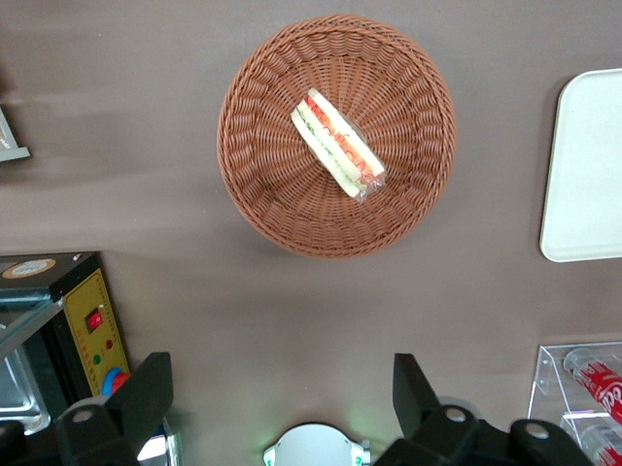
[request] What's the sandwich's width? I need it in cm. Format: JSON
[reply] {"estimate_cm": 5.2}
